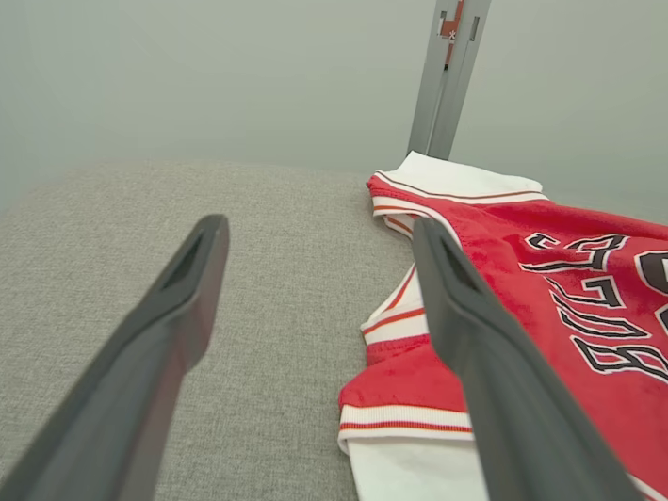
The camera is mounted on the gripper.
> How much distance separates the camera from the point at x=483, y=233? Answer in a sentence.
Measured from the camera, the point at x=483, y=233 is 33.8 cm away.
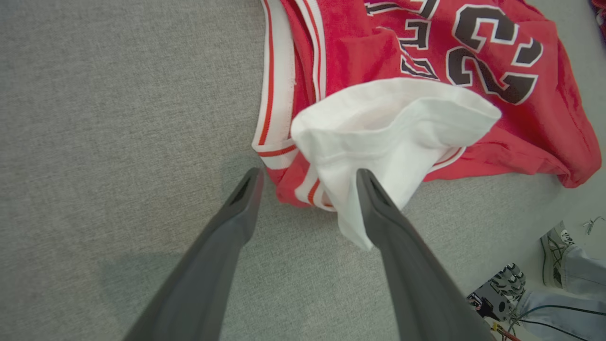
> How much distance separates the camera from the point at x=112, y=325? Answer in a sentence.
Measured from the camera, the point at x=112, y=325 is 12.9 cm away.
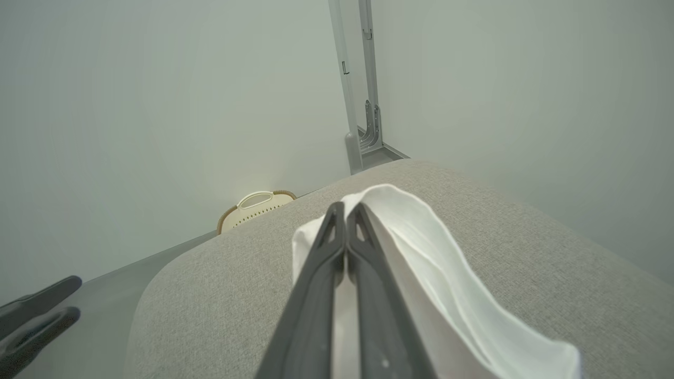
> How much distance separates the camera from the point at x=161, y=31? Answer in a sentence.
Measured from the camera, the point at x=161, y=31 is 54.6 cm away.
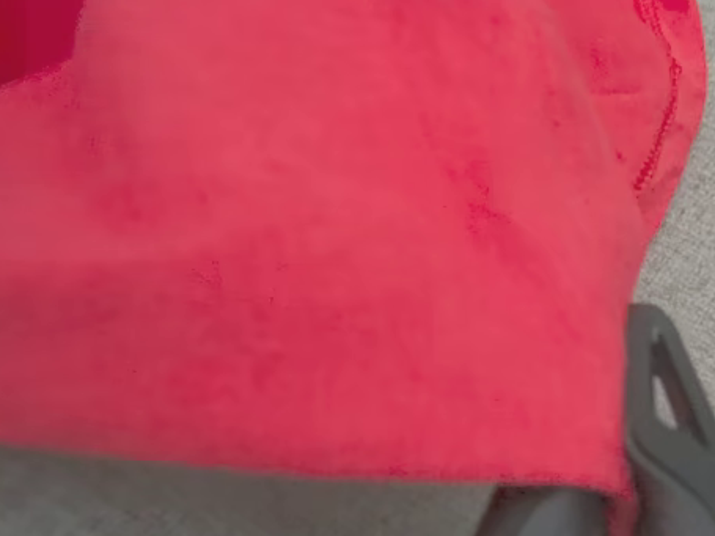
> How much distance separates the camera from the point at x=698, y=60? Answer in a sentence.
Measured from the camera, the point at x=698, y=60 is 18.9 cm away.
